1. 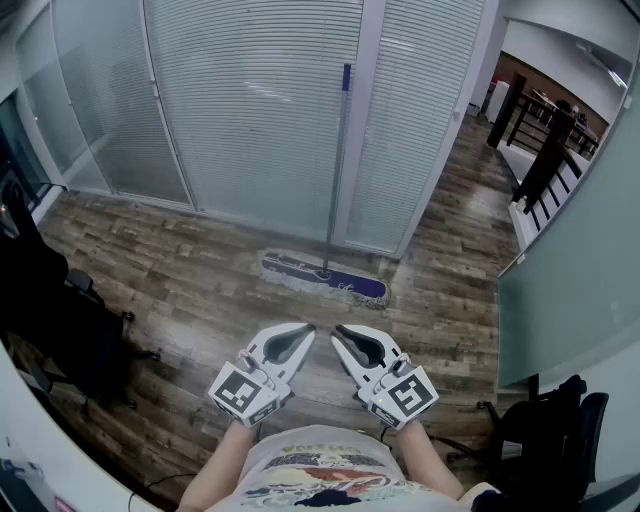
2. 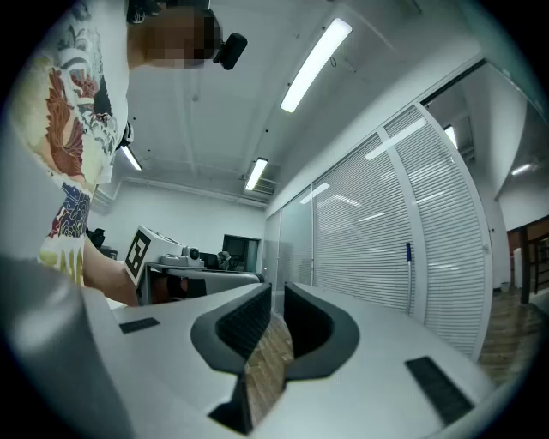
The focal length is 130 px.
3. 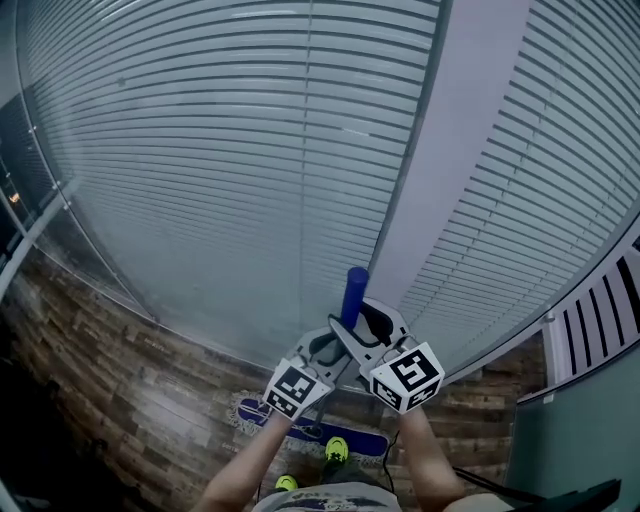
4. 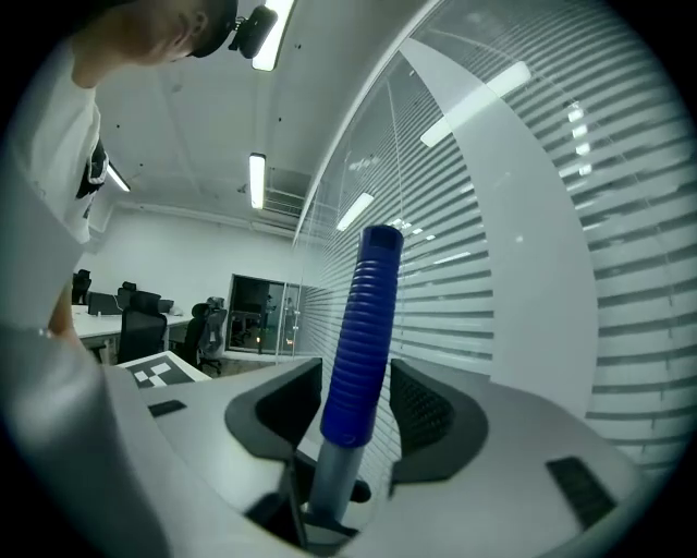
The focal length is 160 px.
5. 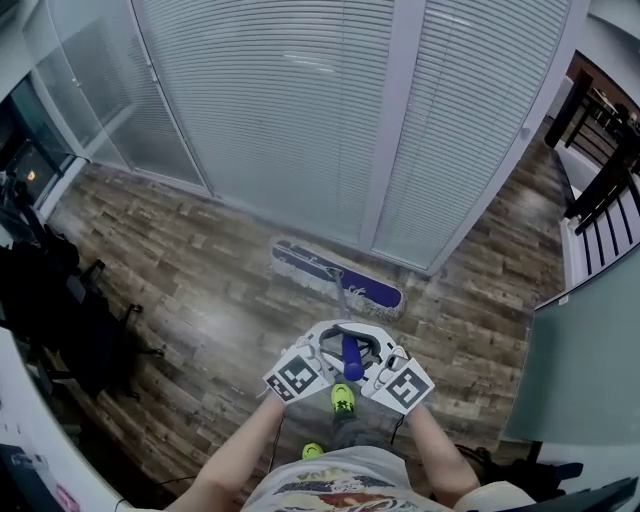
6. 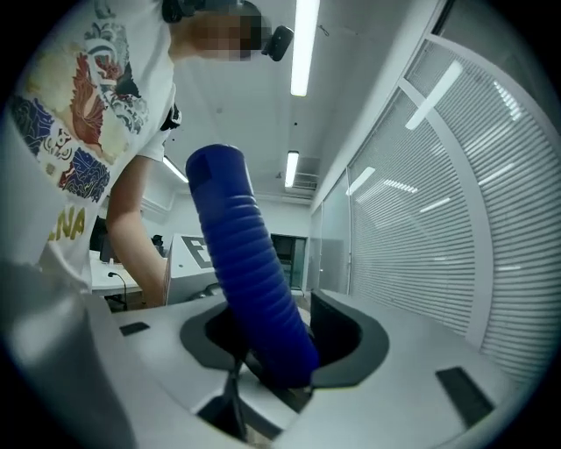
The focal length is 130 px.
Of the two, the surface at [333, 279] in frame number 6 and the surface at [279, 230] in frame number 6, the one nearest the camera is the surface at [333, 279] in frame number 6.
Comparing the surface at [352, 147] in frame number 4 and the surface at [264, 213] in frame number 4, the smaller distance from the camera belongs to the surface at [352, 147] in frame number 4.
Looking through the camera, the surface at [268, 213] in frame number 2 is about 13.1 feet away.
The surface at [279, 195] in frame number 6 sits 13.7 feet from the camera.
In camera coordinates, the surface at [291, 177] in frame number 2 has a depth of 9.5 feet.
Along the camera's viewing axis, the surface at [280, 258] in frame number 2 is 9.1 feet out.
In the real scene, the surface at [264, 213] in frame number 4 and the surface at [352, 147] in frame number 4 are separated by 10.3 feet, point to point.
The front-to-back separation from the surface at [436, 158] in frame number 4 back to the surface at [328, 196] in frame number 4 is 2.7 feet.
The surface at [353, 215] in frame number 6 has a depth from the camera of 5.1 feet.
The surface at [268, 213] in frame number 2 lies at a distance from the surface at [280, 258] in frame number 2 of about 5.4 feet.
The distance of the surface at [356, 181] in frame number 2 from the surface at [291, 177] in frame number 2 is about 5.9 feet.
